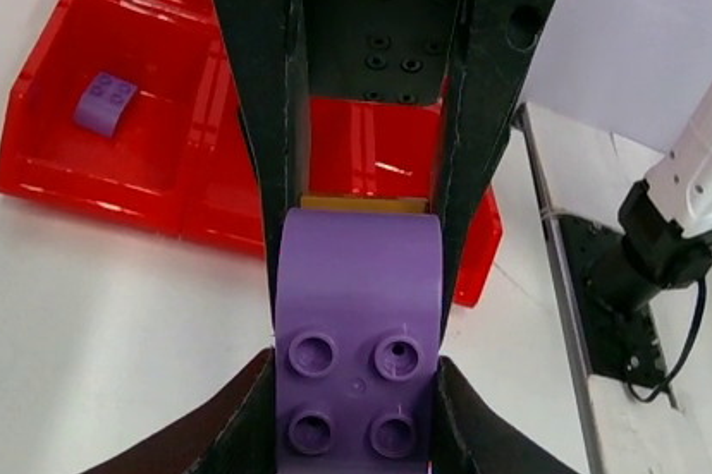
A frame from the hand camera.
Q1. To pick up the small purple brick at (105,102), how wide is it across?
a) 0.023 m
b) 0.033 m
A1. b) 0.033 m

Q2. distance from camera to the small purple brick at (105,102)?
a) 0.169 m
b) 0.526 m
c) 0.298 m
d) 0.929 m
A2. b) 0.526 m

